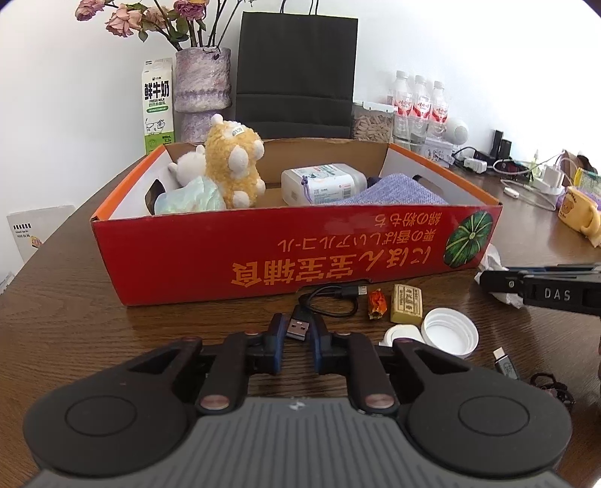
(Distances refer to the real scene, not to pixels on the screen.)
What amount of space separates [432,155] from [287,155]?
1.440ft

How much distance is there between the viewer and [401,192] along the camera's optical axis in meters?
0.269

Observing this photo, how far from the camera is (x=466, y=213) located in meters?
0.197

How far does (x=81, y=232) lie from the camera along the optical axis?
10.54 inches

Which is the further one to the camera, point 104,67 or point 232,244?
point 104,67

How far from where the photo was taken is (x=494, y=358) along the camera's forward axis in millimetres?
154

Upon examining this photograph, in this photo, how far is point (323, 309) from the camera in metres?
0.194

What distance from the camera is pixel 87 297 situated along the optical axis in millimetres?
182

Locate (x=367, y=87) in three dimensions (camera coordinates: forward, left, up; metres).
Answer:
(0.636, -0.182, 0.433)

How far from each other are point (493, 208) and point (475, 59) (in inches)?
30.15

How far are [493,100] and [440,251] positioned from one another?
33.06 inches

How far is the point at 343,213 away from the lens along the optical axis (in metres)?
0.171

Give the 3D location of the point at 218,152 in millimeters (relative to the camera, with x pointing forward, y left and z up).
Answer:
(246, 75, 93)

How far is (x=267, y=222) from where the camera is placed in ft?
0.532

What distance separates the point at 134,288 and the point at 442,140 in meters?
0.813

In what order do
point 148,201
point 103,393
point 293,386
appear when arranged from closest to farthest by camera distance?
point 103,393 → point 293,386 → point 148,201

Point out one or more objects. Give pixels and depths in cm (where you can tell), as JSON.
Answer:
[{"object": "purple cloth", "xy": [394, 193], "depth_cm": 27.1}, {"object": "white bottle", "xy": [323, 184], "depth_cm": 29.4}, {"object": "small grey adapter", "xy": [507, 363], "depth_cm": 13.4}, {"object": "yellow packet", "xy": [406, 303], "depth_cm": 18.6}, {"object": "yellow plush toy", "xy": [234, 167], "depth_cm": 25.2}, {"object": "dark hair tie", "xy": [552, 387]}]

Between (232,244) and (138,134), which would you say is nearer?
(232,244)
